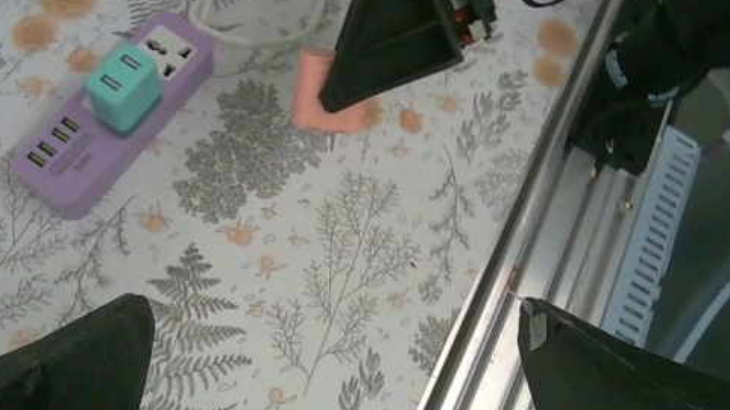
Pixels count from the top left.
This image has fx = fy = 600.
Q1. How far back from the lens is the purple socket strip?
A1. about 37.6 centimeters

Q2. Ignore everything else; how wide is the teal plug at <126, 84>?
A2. about 5.0 centimeters

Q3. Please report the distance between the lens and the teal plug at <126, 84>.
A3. about 35.1 centimeters

